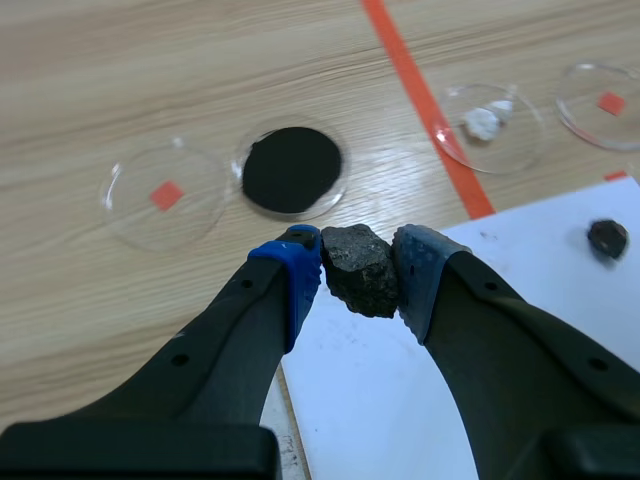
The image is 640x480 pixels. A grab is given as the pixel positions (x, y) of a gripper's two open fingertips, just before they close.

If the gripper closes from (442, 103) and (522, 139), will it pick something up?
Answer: Yes

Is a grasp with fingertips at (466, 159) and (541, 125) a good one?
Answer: No

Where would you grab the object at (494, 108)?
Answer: [[444, 121], [526, 125]]

